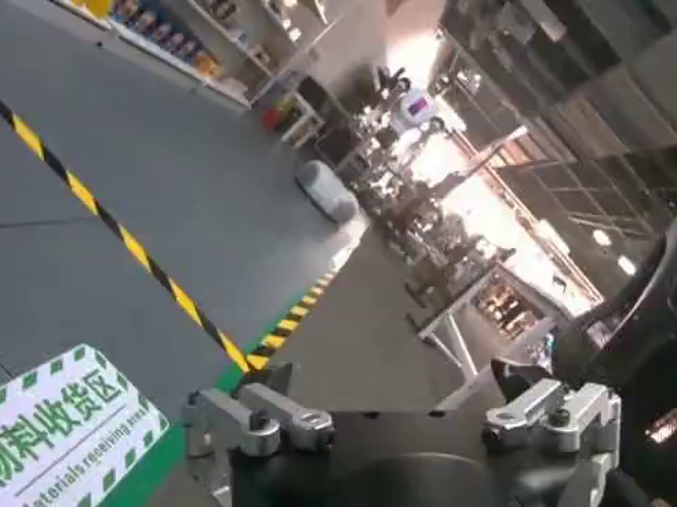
> From the camera, how far is point (x=21, y=80)?
about 1.40 m
> Next, the distance between point (x=53, y=146) and point (x=55, y=274).
about 0.52 m
> Point (x=55, y=274) is less than 2 m from camera, true? Reply YES or NO.
YES
> Say whether point (x=153, y=208) is located less than 2 m from the camera that shot this. Reply YES or NO.
YES
